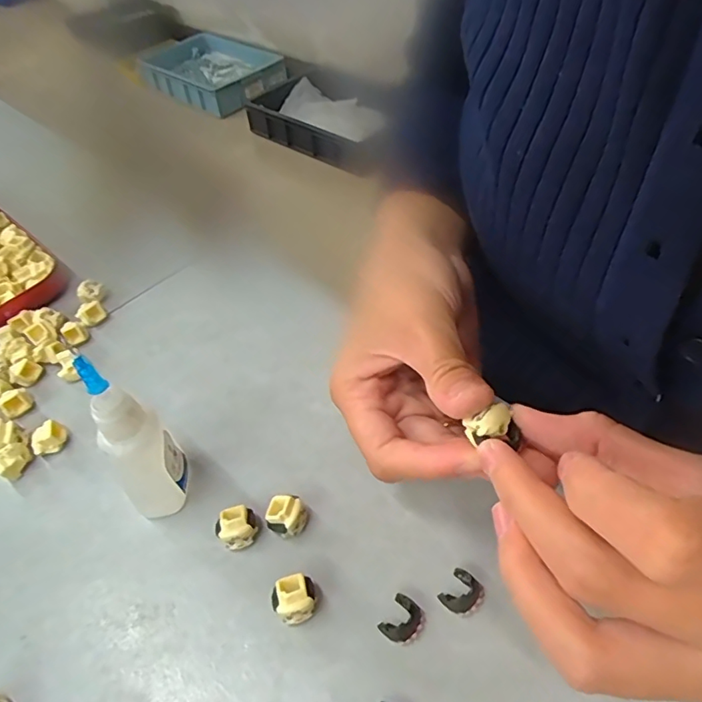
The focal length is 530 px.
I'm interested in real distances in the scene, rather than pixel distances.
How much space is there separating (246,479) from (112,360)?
11.8 centimetres

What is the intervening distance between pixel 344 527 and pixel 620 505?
0.134m

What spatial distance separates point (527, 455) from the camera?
0.176 meters

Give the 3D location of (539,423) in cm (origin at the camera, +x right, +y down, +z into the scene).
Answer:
(6.1, 2.4, 17.2)

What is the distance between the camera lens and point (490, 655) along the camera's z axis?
7.49 inches

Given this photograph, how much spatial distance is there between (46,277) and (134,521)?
0.597 ft

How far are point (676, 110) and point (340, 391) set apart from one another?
0.488 feet

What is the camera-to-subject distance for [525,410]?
0.570ft

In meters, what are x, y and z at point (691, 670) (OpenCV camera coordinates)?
(0.079, 0.075, 0.122)

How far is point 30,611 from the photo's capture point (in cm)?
21.3

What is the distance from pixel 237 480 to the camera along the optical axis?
0.803ft

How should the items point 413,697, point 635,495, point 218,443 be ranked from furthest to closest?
point 218,443 → point 413,697 → point 635,495

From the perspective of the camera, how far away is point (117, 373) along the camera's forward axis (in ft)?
0.963

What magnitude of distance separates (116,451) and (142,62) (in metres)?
2.794

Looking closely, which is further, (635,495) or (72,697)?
(72,697)

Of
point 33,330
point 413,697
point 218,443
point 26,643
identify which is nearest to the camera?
point 413,697

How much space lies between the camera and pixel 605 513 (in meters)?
0.116

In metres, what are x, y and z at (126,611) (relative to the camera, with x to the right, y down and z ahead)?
(-0.090, 0.104, 0.210)

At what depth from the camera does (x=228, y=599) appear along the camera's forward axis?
21.0 cm

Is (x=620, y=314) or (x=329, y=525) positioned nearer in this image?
(x=620, y=314)

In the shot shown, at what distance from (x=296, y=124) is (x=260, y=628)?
2.028m

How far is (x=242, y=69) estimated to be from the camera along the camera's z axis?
7.790 ft
